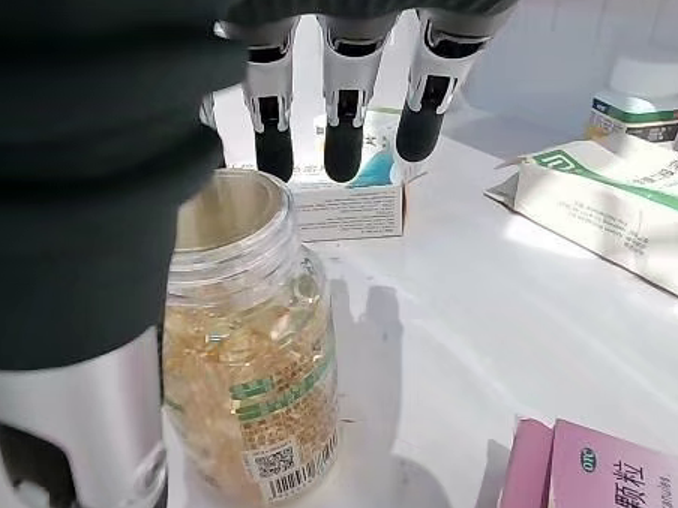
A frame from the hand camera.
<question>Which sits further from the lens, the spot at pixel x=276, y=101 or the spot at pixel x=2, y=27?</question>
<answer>the spot at pixel x=276, y=101</answer>
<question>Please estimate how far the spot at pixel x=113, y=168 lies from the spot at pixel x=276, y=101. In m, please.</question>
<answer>0.093 m</answer>
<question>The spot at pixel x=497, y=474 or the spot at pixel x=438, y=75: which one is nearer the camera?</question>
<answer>the spot at pixel x=438, y=75</answer>
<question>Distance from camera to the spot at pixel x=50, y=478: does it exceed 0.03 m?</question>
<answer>yep</answer>
